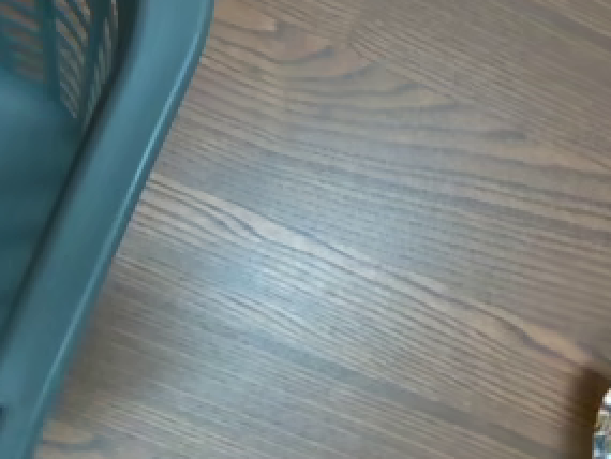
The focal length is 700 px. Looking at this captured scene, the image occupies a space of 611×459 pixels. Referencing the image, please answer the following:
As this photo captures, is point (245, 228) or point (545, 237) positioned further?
point (545, 237)

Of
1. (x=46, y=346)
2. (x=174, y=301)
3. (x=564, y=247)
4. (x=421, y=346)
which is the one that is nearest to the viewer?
(x=46, y=346)

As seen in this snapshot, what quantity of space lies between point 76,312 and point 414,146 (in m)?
0.351

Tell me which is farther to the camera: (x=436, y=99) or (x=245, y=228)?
(x=436, y=99)

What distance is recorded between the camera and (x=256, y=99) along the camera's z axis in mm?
446

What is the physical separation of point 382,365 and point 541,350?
113 millimetres

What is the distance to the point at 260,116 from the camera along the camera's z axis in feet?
1.465

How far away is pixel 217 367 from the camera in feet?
1.407

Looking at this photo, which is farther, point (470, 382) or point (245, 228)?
point (470, 382)

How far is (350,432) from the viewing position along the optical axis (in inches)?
17.58

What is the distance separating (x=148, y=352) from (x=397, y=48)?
0.842 ft

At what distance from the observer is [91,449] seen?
408 mm

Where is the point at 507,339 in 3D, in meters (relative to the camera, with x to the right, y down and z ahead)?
(0.134, 0.074, 0.477)

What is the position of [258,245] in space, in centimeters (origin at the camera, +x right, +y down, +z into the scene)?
(-3.1, 1.0, 44.0)

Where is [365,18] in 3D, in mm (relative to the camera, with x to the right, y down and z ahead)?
(39, -140, 468)

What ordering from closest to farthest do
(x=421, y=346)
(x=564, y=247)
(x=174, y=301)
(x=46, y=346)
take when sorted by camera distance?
(x=46, y=346) < (x=174, y=301) < (x=421, y=346) < (x=564, y=247)

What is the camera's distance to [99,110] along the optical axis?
15.6cm

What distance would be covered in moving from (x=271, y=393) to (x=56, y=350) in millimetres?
301

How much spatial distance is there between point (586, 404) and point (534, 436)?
0.044m

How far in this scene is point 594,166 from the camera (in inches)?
19.73

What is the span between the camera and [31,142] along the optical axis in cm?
39.8

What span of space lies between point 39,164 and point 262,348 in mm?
176

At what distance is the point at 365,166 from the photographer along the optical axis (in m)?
0.461
